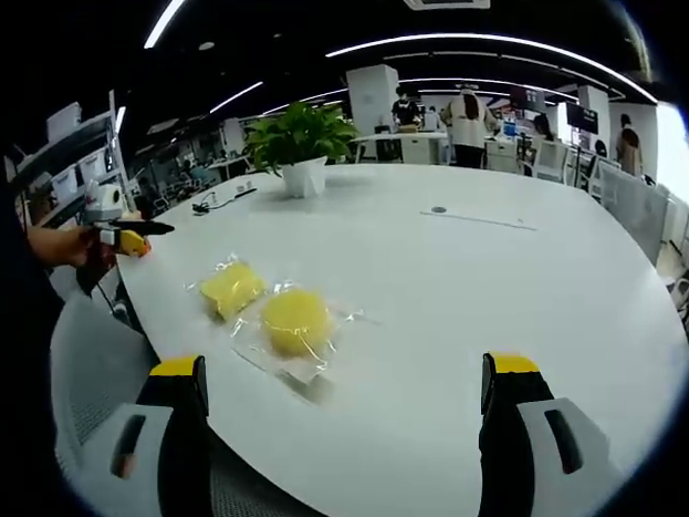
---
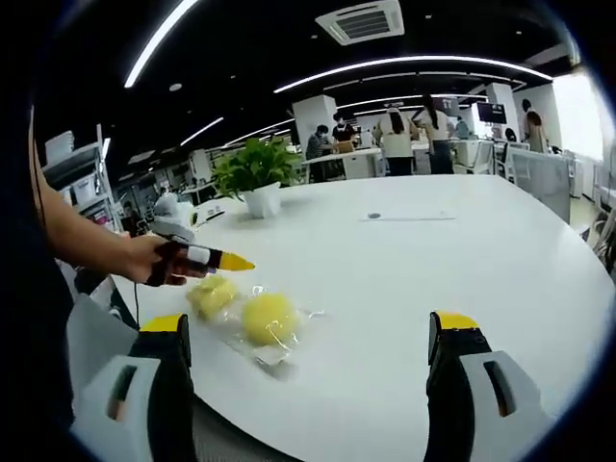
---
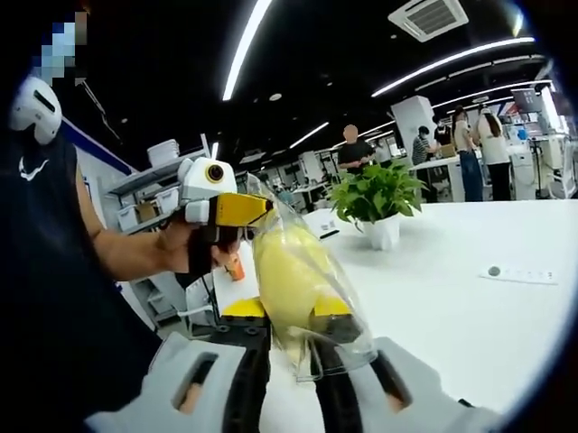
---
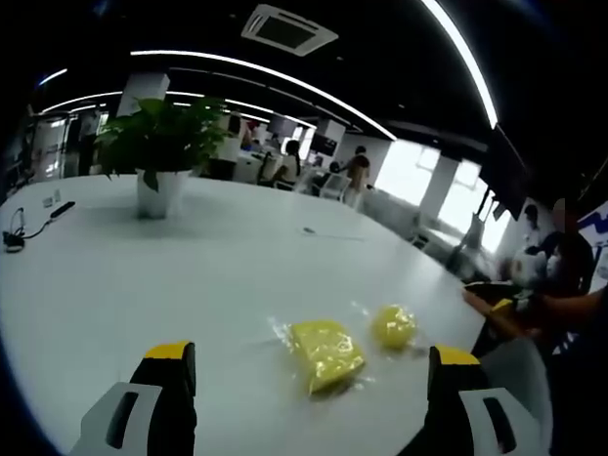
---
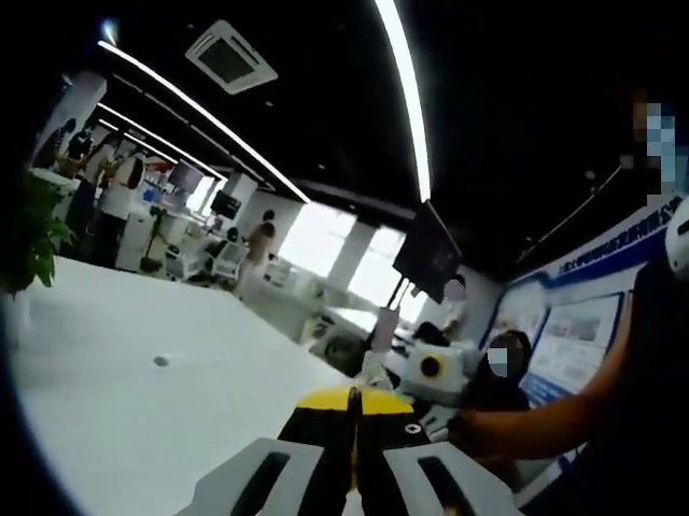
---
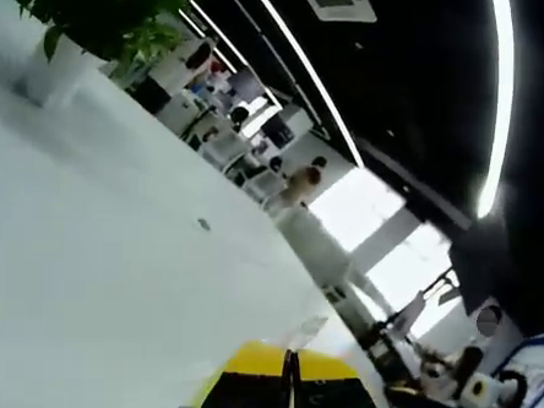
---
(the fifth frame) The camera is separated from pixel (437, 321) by 411.1 centimeters.
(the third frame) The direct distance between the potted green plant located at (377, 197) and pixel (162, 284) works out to 132.4 centimeters.
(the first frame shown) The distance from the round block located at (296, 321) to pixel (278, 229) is 37.3 centimeters.
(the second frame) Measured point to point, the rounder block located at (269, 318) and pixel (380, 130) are 272.4 centimeters apart.
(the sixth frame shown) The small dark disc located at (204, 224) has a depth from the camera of 58.3 centimeters.
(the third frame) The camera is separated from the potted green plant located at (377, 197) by 55.9 centimeters.
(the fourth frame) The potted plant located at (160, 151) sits 36.1 centimeters from the camera.
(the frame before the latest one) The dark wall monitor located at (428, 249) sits 103.6 centimeters from the camera.
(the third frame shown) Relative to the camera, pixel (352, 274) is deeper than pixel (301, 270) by 49.0 centimeters.
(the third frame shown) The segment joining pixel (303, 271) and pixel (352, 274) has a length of 55.8 centimeters.
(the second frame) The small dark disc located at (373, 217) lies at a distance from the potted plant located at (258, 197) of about 44.1 centimeters.
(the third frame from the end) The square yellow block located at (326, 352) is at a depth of 20.4 centimeters.
